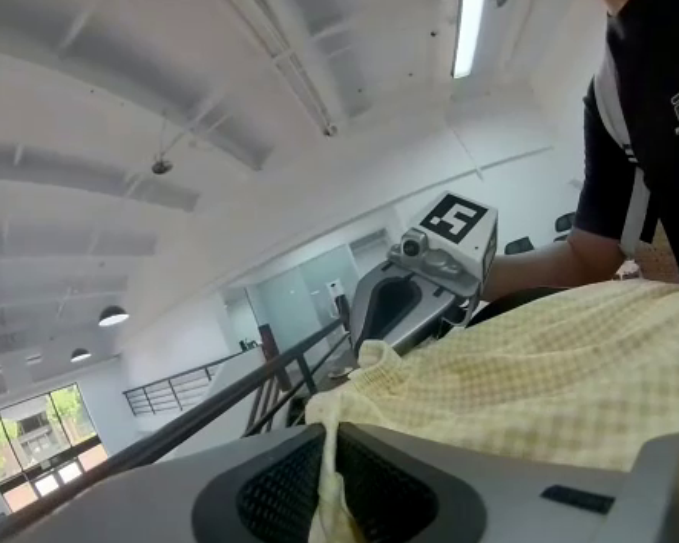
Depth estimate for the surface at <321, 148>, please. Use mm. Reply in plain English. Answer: The distance from the camera to the surface at <321, 148> is 3272 mm.
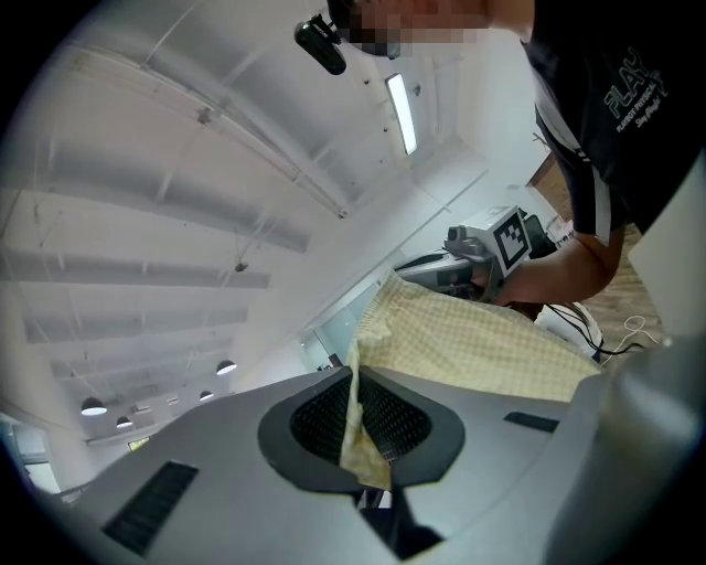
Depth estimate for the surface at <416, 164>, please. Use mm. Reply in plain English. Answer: The distance from the camera to the surface at <416, 164> is 2952 mm.
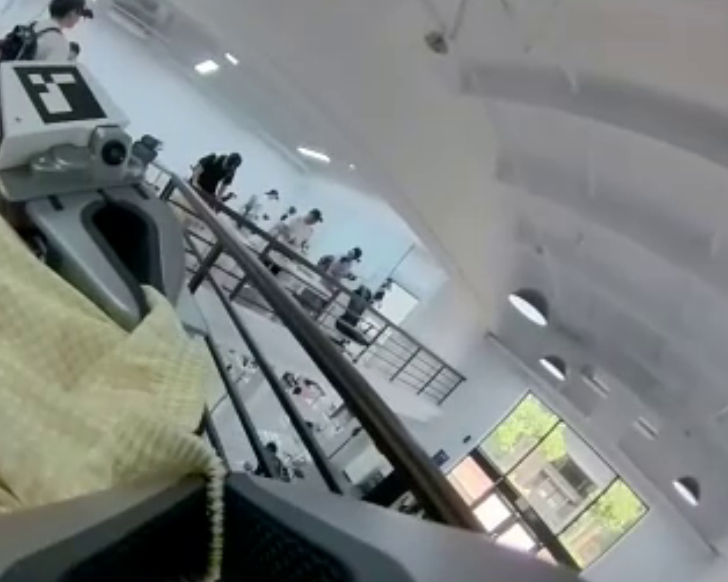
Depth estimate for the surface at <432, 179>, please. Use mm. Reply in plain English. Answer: The distance from the camera to the surface at <432, 179> is 4829 mm.
